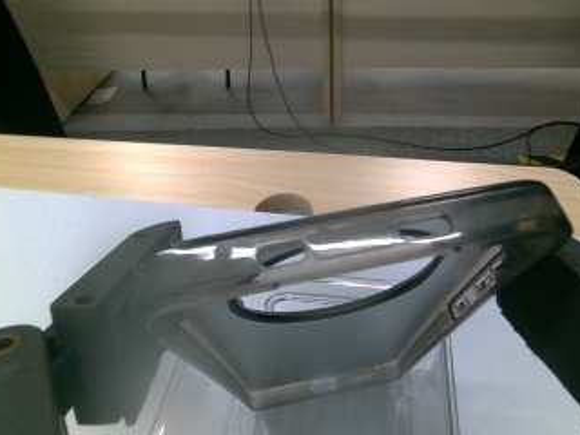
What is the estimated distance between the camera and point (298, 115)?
162.6 cm

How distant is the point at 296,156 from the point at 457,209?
1.043ft

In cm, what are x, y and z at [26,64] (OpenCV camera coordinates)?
(-76.2, -44.3, 116.2)

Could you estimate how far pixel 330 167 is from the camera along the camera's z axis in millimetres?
363

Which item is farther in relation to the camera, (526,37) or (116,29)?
(116,29)

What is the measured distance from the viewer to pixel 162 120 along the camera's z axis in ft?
5.603

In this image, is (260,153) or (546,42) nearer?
(260,153)

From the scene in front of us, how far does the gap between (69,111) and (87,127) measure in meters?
0.139

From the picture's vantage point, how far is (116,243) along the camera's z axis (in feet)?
0.960

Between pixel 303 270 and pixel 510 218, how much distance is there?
0.120 feet

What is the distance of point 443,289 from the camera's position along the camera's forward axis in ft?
0.289

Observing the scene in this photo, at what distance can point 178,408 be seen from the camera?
20.7 centimetres

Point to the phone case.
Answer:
(347, 270)

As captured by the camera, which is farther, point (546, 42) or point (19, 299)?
point (546, 42)

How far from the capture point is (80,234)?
30.2 centimetres

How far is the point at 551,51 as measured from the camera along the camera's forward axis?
119.0cm

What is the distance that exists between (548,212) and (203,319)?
6.7 cm

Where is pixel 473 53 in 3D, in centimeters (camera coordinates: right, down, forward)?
(59.3, -52.8, 123.8)
